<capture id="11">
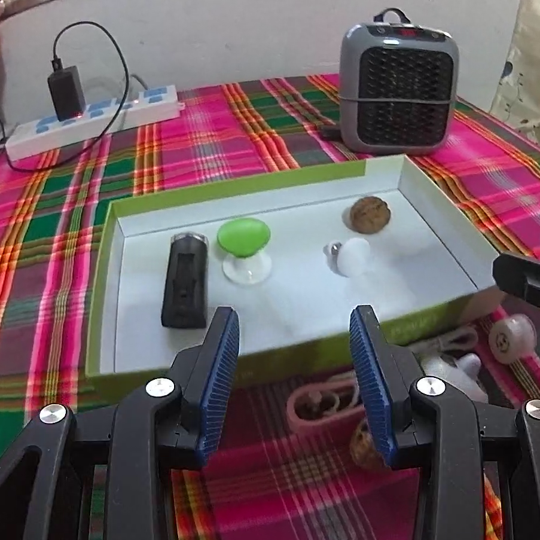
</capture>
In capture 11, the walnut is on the right.
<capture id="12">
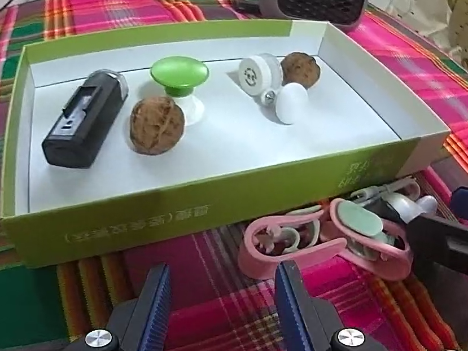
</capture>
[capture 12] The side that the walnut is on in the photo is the left.
